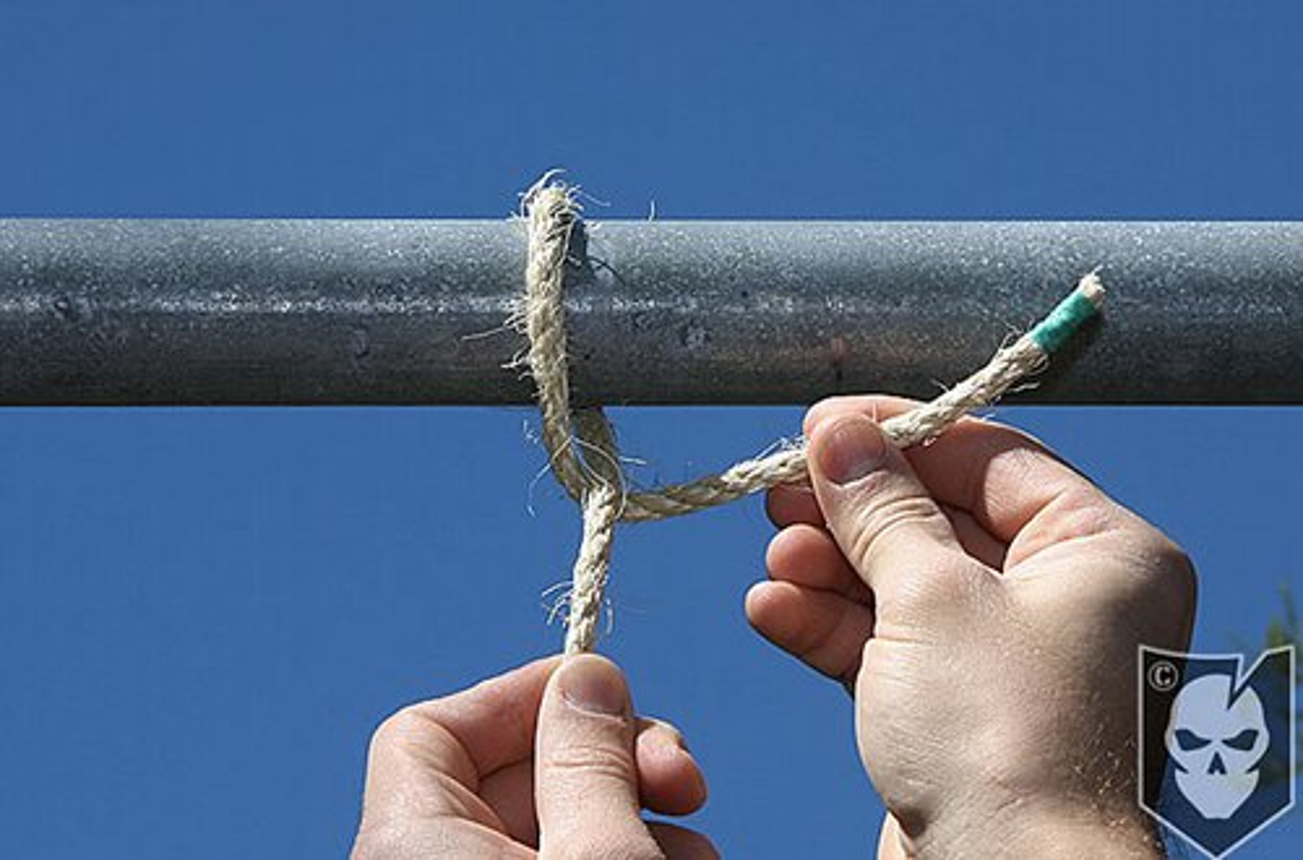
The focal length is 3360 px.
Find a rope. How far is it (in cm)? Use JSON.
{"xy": [733, 483], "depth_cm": 85.9}
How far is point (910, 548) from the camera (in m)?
0.83
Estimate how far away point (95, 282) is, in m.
0.78
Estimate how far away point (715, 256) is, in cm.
79.2
